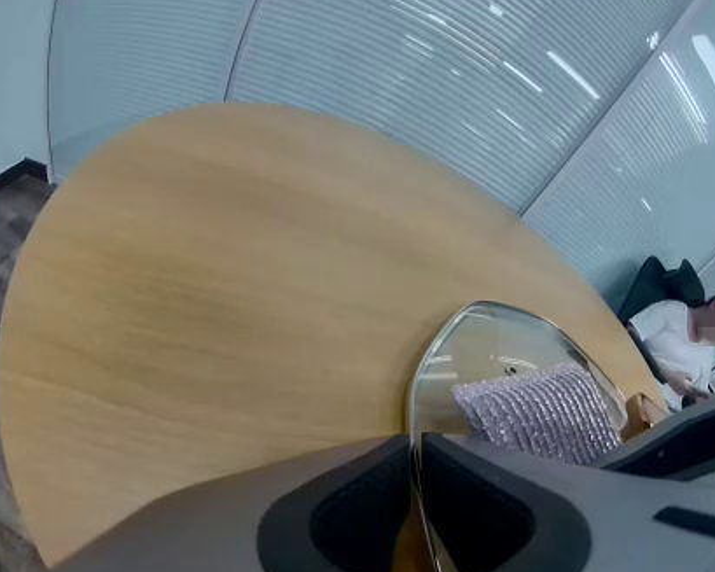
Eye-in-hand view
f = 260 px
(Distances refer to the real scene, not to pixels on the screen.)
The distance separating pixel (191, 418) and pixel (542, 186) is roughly 964 millimetres.
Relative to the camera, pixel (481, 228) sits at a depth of 407 millimetres.
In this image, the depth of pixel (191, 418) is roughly 89 millimetres.
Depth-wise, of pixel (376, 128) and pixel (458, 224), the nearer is pixel (458, 224).
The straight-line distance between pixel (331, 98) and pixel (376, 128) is 157 millimetres.
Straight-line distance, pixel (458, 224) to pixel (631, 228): 913 millimetres.
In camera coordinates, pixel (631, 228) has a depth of 657 millimetres.
